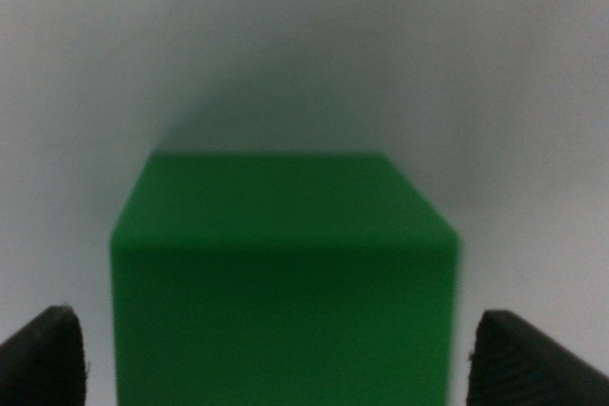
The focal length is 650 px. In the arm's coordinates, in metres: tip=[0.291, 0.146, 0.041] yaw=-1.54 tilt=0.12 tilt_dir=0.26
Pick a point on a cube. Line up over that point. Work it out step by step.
Cube: pixel (284, 301)
Going straight down, the gripper lands at: (279, 355)
Offset right in the image ≈ 0.000 m
Offset up in the image ≈ 0.015 m
Image right, in the arm's axes = (cos(yaw), sin(yaw)) = (cos(-1.54), sin(-1.54)) = (0.031, -1.000)
Image up, in the arm's axes = (-sin(yaw), cos(yaw)) = (1.000, 0.031)
Move = offset right × image right + offset up × image up = 0.000 × (0.031, -1.000) + 0.015 × (1.000, 0.031) = (0.015, 0.000) m
Goal = tip + move = (0.291, 0.146) + (0.015, 0.000) = (0.306, 0.146) m
Distance to move = √(0.015² + 0.000²) = 0.015 m
Lined up to begin with (within 0.02 m)? 0.015 < 0.02, so yes
